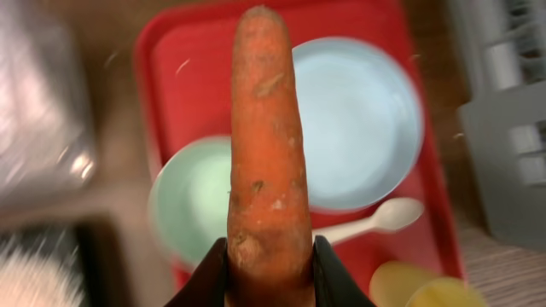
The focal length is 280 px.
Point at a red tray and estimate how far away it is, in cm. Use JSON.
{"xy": [186, 37], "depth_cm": 30.7}
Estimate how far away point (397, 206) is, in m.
0.298
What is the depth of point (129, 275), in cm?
28.8
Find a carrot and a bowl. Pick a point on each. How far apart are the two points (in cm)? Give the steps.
Carrot: pixel (270, 246), depth ≈ 6.7 cm
Bowl: pixel (357, 95), depth ≈ 31.3 cm
Gap across the image ≈ 13.1 cm
Depth gap = 31.3 − 6.7 = 24.6 cm
Distance = √(gap across the image² + depth gap²) = √(13.1² + 24.6²) = 27.9 cm
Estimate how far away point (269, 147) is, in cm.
7.5
